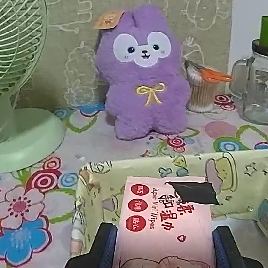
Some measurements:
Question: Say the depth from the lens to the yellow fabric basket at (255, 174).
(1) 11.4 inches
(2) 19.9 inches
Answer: (1)

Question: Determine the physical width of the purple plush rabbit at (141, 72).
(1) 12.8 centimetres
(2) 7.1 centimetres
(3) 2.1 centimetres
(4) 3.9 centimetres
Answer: (1)

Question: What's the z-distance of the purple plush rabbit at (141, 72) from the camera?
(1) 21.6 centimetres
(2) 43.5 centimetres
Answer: (2)

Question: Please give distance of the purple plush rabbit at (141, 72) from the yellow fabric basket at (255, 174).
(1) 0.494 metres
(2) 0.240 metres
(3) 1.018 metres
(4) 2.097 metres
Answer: (2)

